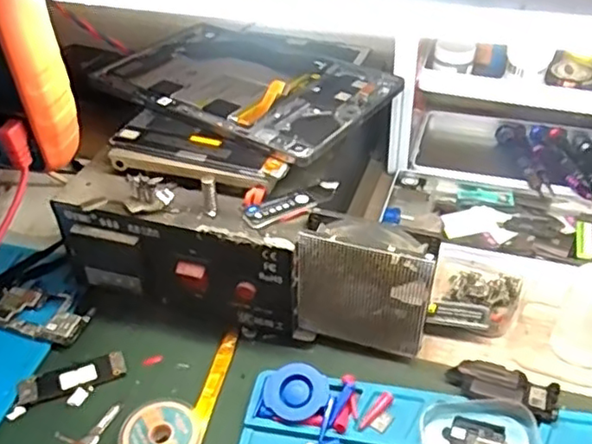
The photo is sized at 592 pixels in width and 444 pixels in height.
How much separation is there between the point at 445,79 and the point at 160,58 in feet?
0.754

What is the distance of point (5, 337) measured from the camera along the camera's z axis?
16.65 inches

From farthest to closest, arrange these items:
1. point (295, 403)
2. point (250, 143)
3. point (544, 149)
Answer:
point (544, 149), point (250, 143), point (295, 403)

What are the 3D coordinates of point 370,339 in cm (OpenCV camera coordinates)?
(4.8, 7.6, 40.2)

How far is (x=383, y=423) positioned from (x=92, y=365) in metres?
0.188

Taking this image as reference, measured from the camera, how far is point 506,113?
61.1cm

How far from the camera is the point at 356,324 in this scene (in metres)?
0.401

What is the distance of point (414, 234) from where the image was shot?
370 millimetres

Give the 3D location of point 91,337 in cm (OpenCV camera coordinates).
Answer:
(-13.9, 7.8, 42.4)

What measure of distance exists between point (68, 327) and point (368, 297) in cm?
20.6

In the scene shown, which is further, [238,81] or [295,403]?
[238,81]

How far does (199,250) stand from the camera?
1.277 ft

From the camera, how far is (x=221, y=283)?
0.397 meters

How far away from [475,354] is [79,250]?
0.896ft

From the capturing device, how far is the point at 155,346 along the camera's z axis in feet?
1.374

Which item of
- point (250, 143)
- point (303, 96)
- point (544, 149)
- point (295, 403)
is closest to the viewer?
point (295, 403)

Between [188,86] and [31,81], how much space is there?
166mm

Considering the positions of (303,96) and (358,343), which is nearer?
(358,343)

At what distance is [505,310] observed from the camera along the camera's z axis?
0.429 m

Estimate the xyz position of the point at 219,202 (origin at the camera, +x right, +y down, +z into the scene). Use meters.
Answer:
(-0.048, -0.012, 0.389)

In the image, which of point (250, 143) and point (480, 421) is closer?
point (480, 421)

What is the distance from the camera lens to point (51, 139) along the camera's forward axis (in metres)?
0.329

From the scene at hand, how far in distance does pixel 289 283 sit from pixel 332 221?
1.82 inches
